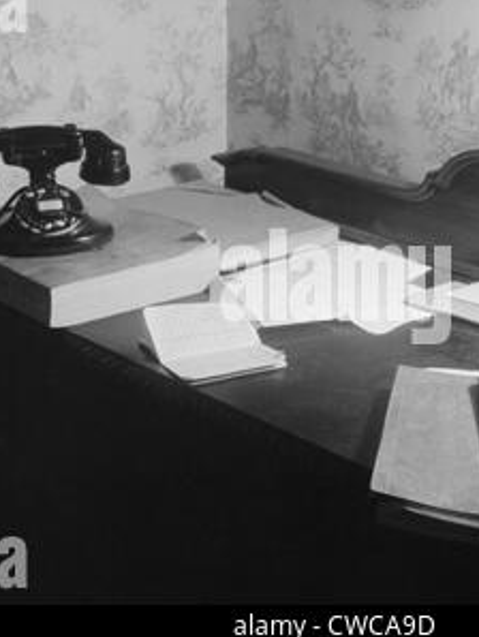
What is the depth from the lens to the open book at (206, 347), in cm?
109.2
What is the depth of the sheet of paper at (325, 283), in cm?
126.2
